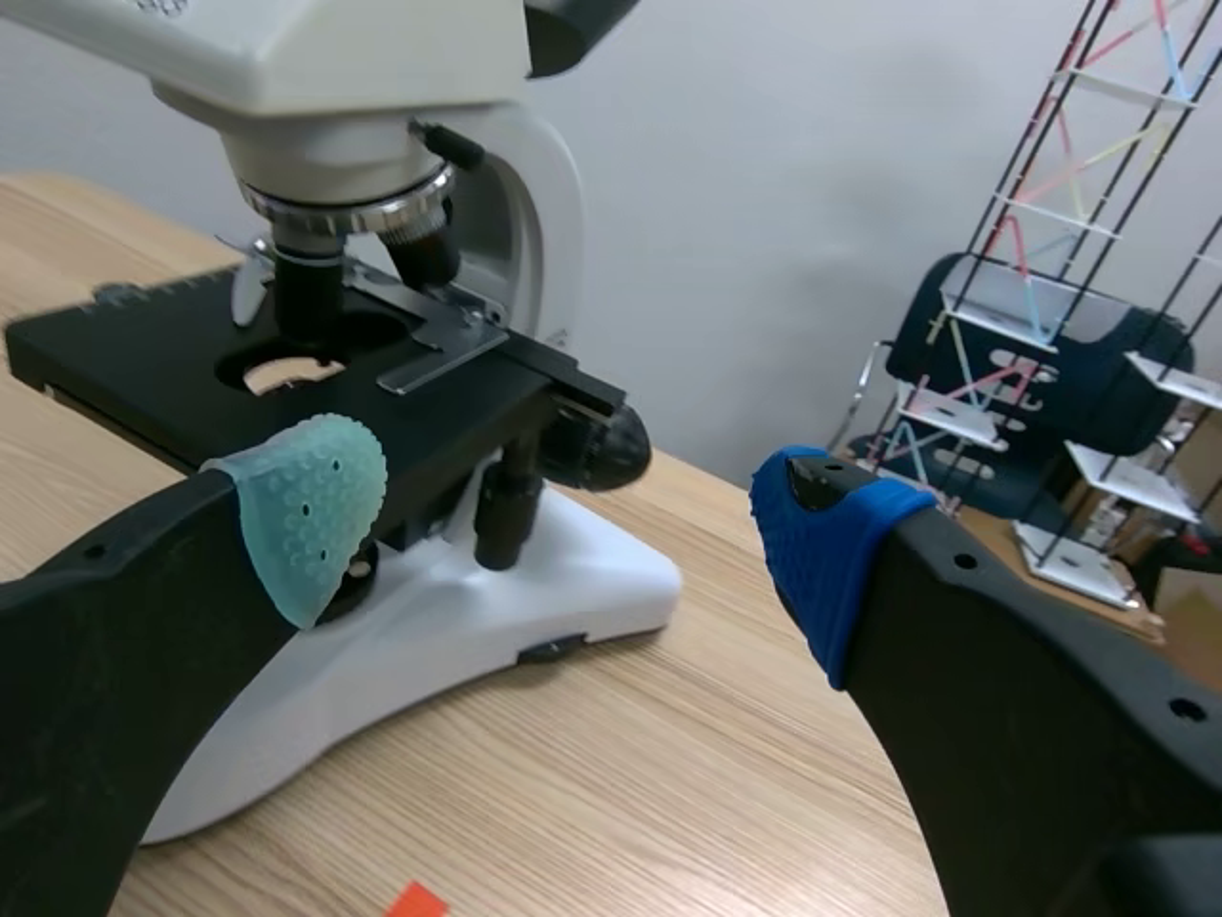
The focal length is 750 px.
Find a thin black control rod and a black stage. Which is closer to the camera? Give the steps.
Thin black control rod: at (501, 518), depth ≈ 33.5 cm
Black stage: at (172, 354), depth ≈ 24.3 cm
Compare the depths: 24.3 < 33.5
Closer: black stage
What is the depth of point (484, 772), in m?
0.351
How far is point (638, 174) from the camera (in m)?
1.292
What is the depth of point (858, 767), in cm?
41.2
